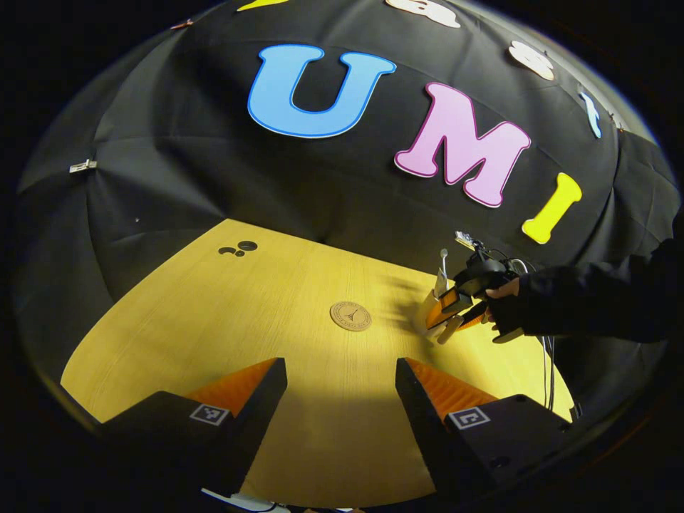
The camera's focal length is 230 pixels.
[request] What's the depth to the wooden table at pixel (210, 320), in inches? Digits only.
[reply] 12.9
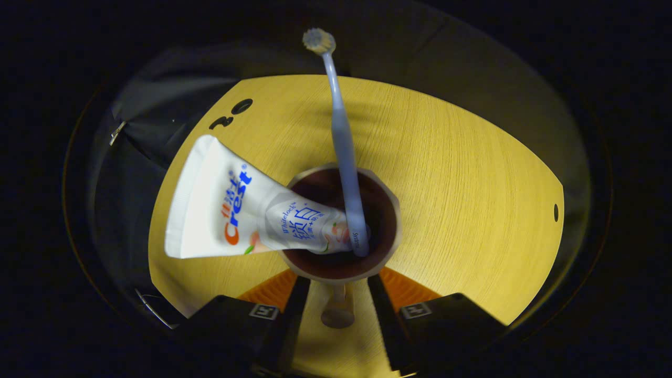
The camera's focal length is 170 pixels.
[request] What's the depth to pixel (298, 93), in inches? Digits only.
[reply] 9.7
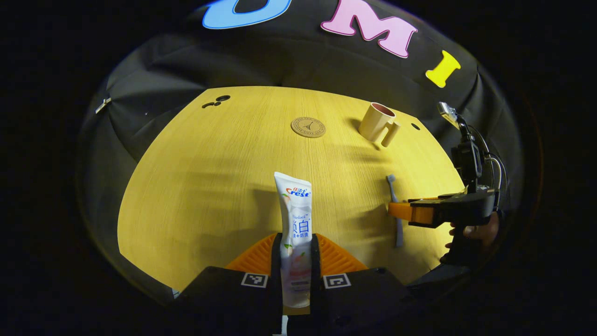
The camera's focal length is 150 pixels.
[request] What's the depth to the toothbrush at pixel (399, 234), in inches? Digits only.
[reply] 8.1
